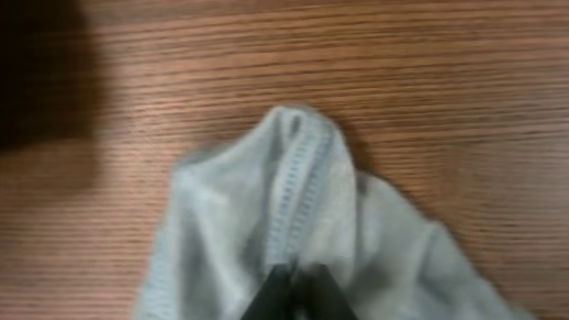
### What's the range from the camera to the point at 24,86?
About 0.127m.

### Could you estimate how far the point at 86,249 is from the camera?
About 0.130m.

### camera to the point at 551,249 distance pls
About 0.123m.

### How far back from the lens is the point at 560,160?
About 0.121m.

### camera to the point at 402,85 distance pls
About 0.122m.

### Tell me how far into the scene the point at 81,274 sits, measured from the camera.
About 0.131m.

